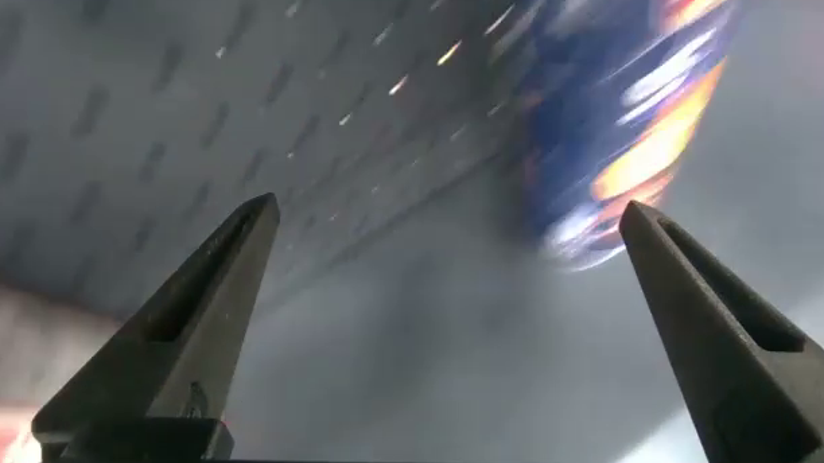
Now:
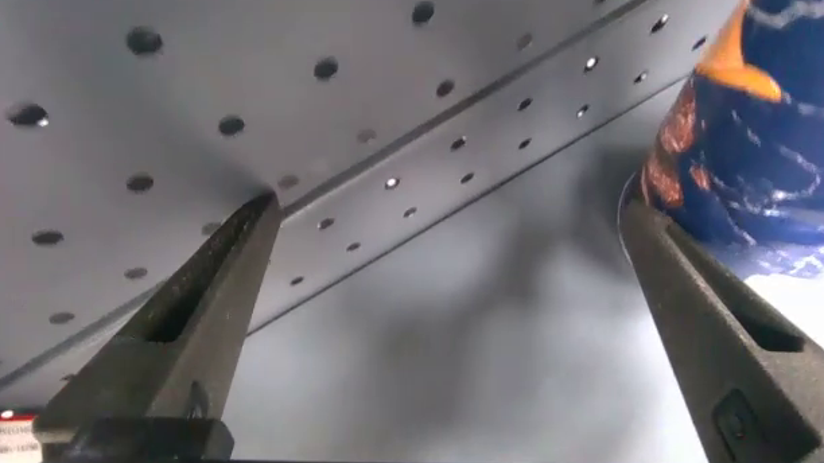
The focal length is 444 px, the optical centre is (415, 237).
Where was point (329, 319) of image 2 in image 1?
[338, 276]
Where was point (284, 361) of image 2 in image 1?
[308, 308]
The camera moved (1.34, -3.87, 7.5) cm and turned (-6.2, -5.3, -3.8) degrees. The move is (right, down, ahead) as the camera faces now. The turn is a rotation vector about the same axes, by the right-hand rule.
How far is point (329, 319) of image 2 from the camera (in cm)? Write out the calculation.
Same point in image 1: (338, 276)
Lens distortion: small
Corrected for the turn = (338, 276) rotated by (6.2, 5.3, 3.8) degrees = (379, 224)
Shift in y = 224 - 319 = -95 px
Pixels from centre = 224 - 237 = -13 px
Depth = (focal length · move down - pixels from centre · move ahead) / shift = (444 · (-3.87) - (-13) · 7.5) / (-95) = (-1718.28 - (-97.5)) / (-95) = -1620.78 / (-95) = 17.1 cm
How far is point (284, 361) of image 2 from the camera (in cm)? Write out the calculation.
Same point in image 1: (308, 308)
Lens distortion: small
Corrected for the turn = (308, 308) rotated by (6.2, 5.3, 3.8) degrees = (349, 253)
Shift in y = 253 - 361 = -108 px
Pixels from centre = 253 - 237 = 16 px
Depth = (focal length · move down - pixels from centre · move ahead) / shift = (444 · (-3.87) - 16 · 7.5) / (-108) = (-1718.28 - 120) / (-108) = -1838.28 / (-108) = 17.0 cm
